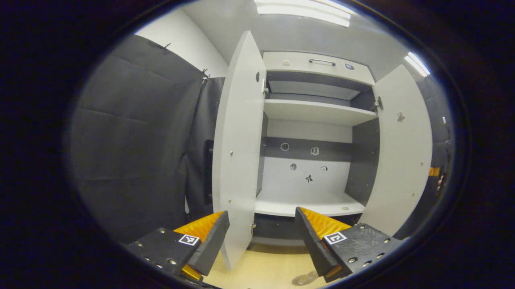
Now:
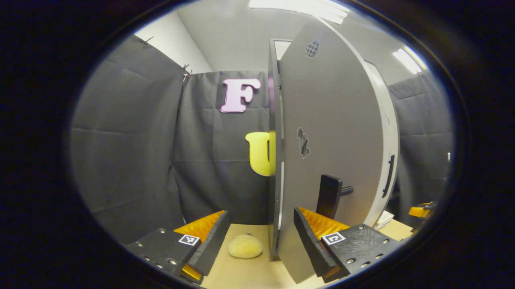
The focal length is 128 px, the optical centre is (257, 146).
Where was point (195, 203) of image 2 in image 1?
[199, 186]
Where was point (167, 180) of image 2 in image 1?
[178, 164]
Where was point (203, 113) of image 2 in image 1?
[216, 113]
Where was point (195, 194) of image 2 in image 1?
[200, 178]
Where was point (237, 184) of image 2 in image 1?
hidden
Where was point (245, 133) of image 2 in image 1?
hidden
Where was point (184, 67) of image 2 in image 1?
[203, 71]
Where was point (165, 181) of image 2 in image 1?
[177, 164]
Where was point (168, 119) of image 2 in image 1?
[186, 115]
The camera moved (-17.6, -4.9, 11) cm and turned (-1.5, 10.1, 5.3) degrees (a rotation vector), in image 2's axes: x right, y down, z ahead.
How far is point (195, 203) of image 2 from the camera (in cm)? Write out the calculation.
In image 1: (199, 186)
Lens distortion: too large to triangulate
Depth ≈ 76.7 cm
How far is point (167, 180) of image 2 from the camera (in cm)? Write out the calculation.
In image 1: (178, 164)
Lens distortion: too large to triangulate
Depth ≈ 66.2 cm
